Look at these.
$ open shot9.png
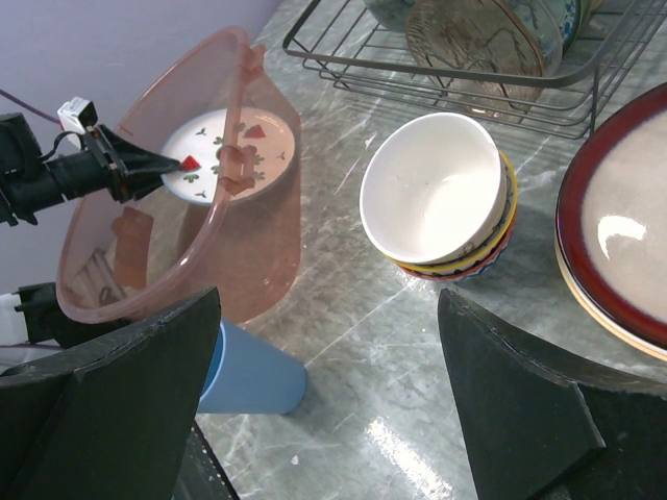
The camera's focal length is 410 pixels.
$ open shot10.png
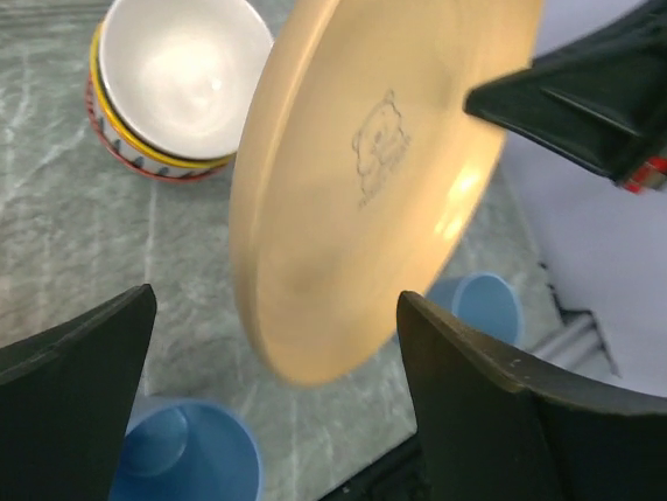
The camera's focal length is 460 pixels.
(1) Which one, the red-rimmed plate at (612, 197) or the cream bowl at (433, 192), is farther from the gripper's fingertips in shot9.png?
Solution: The red-rimmed plate.
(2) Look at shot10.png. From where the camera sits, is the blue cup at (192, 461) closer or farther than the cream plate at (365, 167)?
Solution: Farther.
